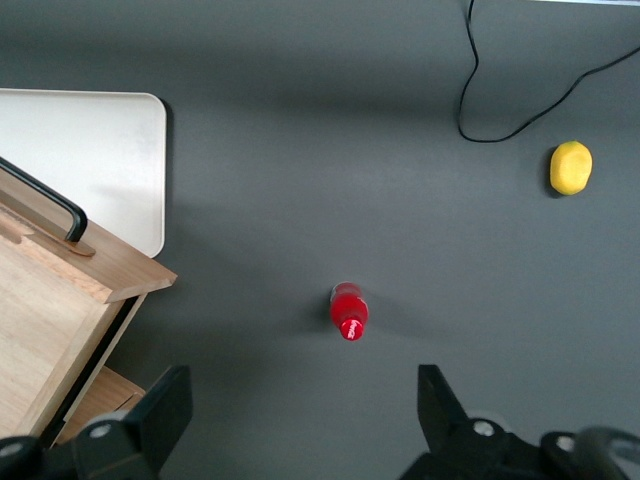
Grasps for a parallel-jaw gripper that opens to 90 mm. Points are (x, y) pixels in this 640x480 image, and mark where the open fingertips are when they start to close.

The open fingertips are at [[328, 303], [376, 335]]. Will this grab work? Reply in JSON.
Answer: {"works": true}

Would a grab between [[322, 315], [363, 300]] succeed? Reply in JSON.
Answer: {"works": false, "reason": "slips"}

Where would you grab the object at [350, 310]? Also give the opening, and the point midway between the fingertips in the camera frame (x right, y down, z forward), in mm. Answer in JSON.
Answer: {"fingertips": [[330, 326], [372, 314]], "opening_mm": 54, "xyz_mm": [33, 99, 478]}

